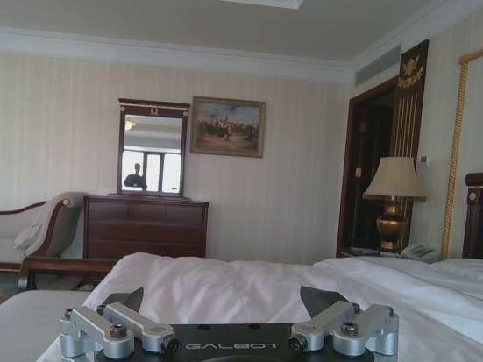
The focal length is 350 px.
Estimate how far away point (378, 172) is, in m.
2.666
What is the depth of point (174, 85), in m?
3.694
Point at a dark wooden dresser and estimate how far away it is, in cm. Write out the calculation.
Position in the image: (124, 225)
Opposite edges: (84, 227), (206, 227)
Span in the image = 206 − 84 = 122 px
Actual span ≈ 114.2 cm
Distance = focal length × actual span ÷ span in the image = 350 × 114.2 ÷ 122 = 327.6 cm
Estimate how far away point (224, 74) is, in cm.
373.7
